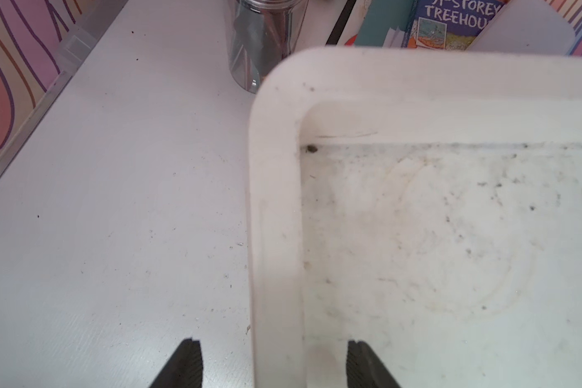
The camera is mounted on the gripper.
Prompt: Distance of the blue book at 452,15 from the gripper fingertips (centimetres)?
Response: 44.3 cm

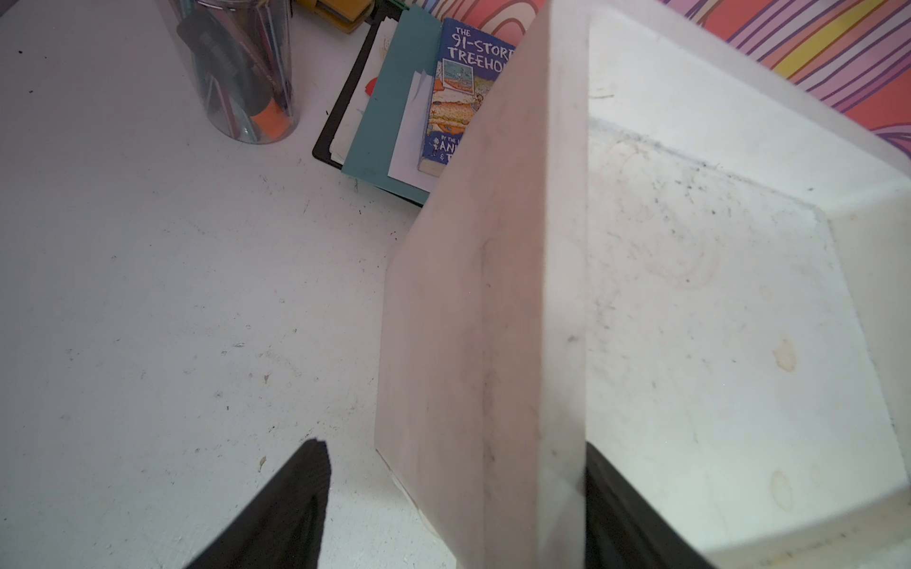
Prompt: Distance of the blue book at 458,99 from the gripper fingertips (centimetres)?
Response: 36.2 cm

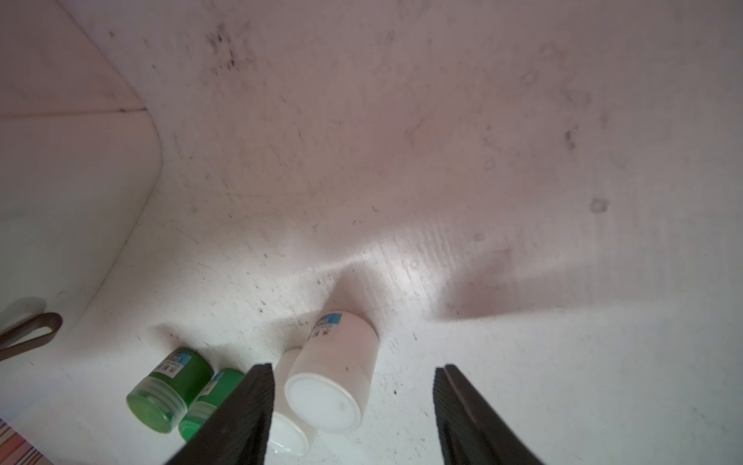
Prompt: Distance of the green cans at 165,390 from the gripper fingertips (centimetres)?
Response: 13.8 cm

